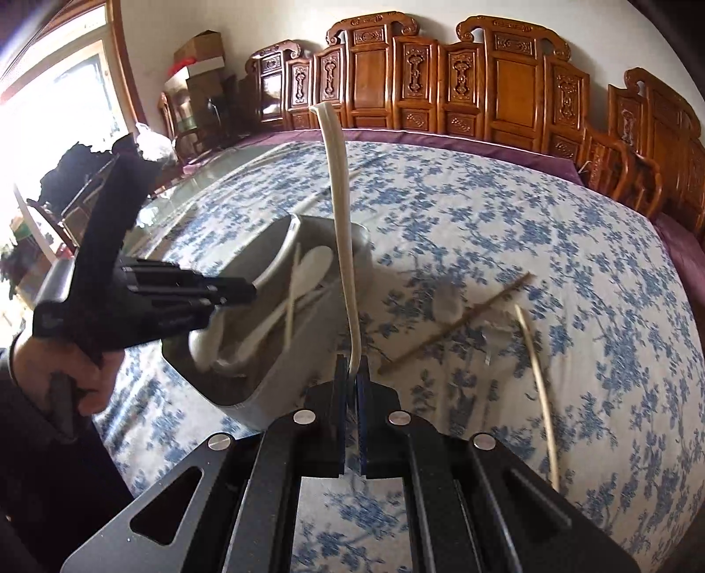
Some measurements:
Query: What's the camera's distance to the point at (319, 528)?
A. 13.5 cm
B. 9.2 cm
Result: A. 13.5 cm
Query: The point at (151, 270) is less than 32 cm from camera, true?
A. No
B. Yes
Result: B. Yes
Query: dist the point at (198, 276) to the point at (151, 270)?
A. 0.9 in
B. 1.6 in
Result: B. 1.6 in
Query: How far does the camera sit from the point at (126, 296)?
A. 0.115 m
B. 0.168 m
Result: A. 0.115 m
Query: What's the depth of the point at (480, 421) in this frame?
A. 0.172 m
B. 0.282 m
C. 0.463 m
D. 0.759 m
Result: A. 0.172 m
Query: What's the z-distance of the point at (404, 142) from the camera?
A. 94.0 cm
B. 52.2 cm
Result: A. 94.0 cm
